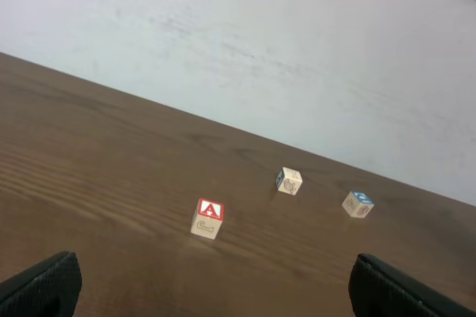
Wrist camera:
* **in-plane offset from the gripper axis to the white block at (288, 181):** 5 in to the right and 6 in down
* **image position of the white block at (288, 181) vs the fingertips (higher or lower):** higher
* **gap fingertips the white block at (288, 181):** 15 in
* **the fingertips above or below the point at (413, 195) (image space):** below
